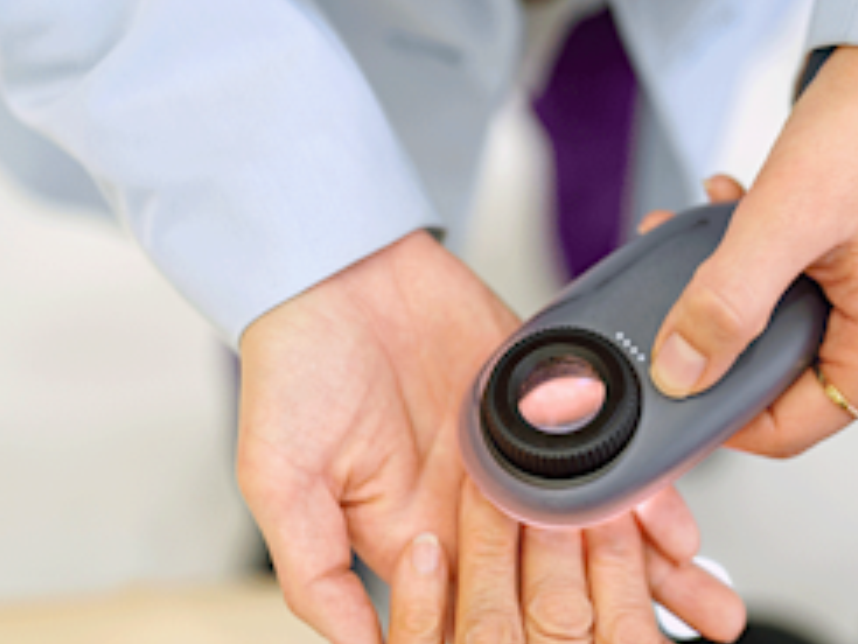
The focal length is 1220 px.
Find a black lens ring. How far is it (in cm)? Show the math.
Position in the image: (572, 442)
Endpoints: (492, 446), (632, 365)
Size in the image = sqrt((632 - 492)**2 + (446 - 365)**2) = 162 px
Actual size ~ 4.0 cm
Depth = focal length * actual size / size in the image = 1220 * 4.0 / 162 = 30.1 cm
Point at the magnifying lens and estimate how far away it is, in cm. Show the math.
Position in the image: (607, 393)
Endpoints: (478, 484), (807, 278)
Size in the image = sqrt((807 - 478)**2 + (484 - 278)**2) = 388 px
Actual size ~ 9.8 cm
Depth = focal length * actual size / size in the image = 1220 * 9.8 / 388 = 30.8 cm
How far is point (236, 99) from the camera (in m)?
0.304
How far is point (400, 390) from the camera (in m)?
0.338
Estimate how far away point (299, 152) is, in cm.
30.7
